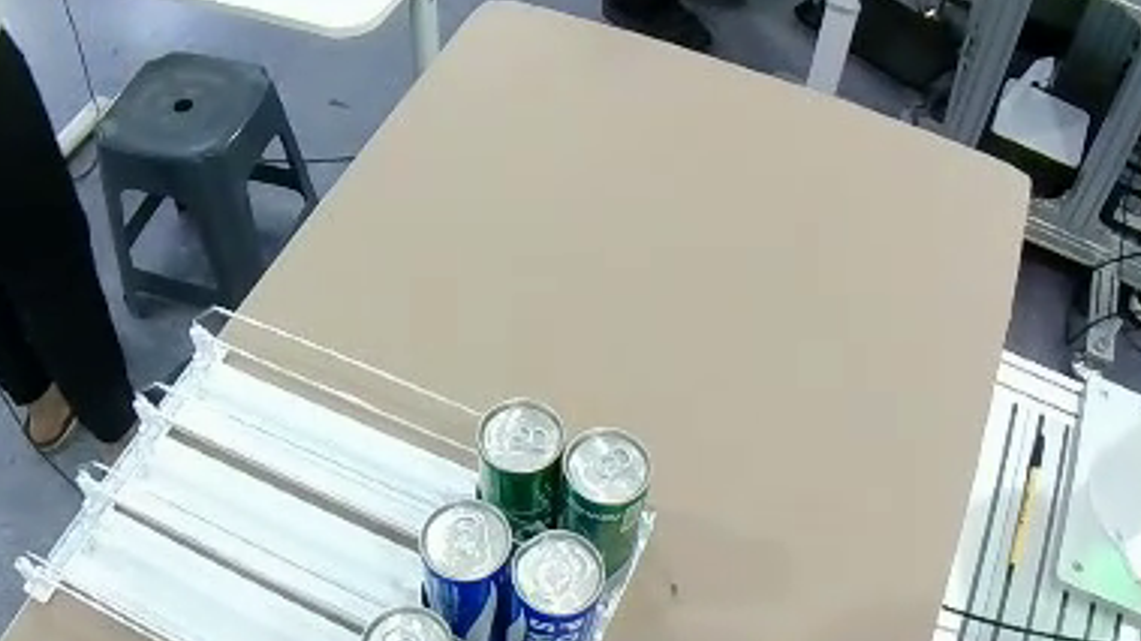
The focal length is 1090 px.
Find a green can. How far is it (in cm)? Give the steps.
Pixel: (609, 467)
Opposite edges: (567, 502), (645, 502)
Apparent span = 645 - 567 = 78 px
Actual span ≈ 4.5 cm
Distance from the camera = focal length * actual span / apparent span = 1090 * 4.5 / 78 = 62.9 cm
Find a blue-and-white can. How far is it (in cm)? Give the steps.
Pixel: (468, 537)
Opposite edges: (425, 576), (507, 576)
Apparent span = 507 - 425 = 82 px
Actual span ≈ 4.5 cm
Distance from the camera = focal length * actual span / apparent span = 1090 * 4.5 / 82 = 59.8 cm
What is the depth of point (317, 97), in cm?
238.2
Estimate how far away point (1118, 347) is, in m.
1.907
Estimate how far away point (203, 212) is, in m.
1.747
